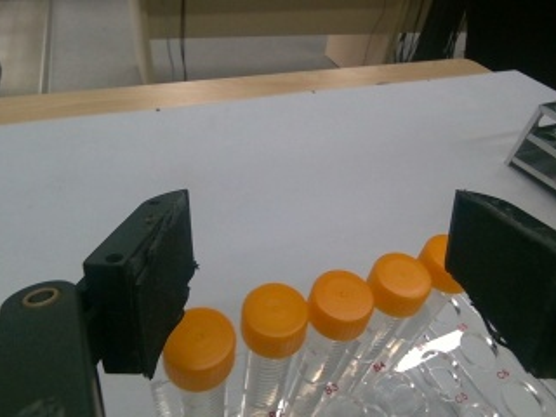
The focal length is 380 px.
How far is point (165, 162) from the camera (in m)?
0.357
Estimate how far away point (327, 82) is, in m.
0.566
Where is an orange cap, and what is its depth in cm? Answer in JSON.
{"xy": [200, 343], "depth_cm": 10.4}
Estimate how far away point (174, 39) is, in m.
1.481
